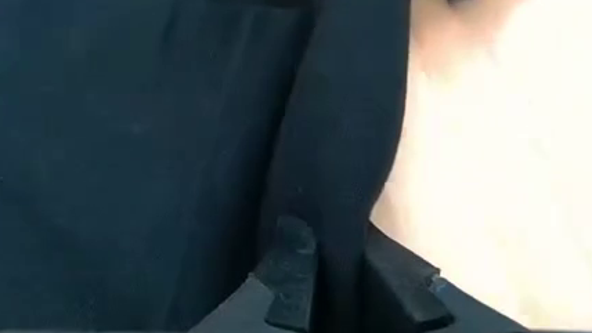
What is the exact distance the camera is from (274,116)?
118 mm

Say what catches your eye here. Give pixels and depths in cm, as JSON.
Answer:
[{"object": "thin roll", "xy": [347, 125], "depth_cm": 10.2}, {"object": "napkin", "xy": [51, 125], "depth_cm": 11.2}]

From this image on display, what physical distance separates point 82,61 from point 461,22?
0.370 ft

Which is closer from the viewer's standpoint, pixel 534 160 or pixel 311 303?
pixel 311 303

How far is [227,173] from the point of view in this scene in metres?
0.110

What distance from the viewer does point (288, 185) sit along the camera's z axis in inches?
4.03

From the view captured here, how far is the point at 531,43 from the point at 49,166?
143mm

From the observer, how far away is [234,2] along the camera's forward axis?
0.132 meters

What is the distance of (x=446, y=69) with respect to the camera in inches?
5.25

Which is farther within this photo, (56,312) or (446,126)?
(446,126)

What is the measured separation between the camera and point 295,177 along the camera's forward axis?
10.2 cm

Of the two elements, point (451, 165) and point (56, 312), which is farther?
point (451, 165)

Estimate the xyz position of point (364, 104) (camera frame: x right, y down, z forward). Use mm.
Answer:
(16, -14, 104)

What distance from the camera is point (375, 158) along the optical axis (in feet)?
0.333

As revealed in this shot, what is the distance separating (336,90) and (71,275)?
0.240ft

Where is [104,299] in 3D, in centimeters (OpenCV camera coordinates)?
(-4.2, 2.9, 9.7)

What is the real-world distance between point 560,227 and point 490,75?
4.8 cm

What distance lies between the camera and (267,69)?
123 millimetres
